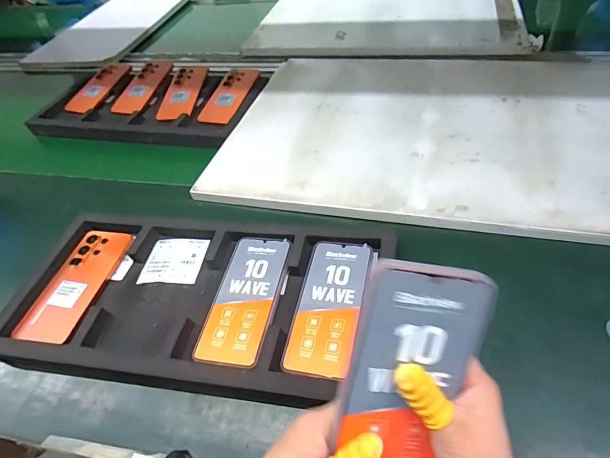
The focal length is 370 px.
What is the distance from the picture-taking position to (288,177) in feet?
1.959

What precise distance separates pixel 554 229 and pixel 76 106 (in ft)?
3.234

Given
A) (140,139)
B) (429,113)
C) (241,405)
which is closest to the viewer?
(241,405)

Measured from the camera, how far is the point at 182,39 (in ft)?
3.986

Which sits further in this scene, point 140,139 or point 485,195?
point 140,139

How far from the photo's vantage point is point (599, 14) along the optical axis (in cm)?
101.3

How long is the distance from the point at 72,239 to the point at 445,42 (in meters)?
0.840

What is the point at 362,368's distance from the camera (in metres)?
0.226

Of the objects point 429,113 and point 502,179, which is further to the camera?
point 429,113

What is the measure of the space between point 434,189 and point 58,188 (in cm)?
65.3

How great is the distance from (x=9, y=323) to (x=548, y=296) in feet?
2.159

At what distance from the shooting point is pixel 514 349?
38.9cm

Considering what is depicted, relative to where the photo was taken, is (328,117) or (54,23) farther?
(54,23)

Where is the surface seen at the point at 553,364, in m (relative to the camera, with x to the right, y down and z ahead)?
(0.261, 0.143, 0.365)

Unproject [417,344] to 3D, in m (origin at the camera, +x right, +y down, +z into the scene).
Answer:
(0.070, 0.071, 0.223)

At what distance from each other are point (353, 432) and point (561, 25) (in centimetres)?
130.7

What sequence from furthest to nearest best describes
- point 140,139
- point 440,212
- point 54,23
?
1. point 54,23
2. point 140,139
3. point 440,212

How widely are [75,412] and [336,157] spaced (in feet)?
1.558

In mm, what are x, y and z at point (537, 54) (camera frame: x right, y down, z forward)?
(492, -370, 738)

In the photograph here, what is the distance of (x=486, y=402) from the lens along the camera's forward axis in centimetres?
22.8

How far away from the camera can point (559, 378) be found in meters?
0.355

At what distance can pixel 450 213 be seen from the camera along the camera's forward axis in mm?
490

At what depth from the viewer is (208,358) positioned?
42.6 cm
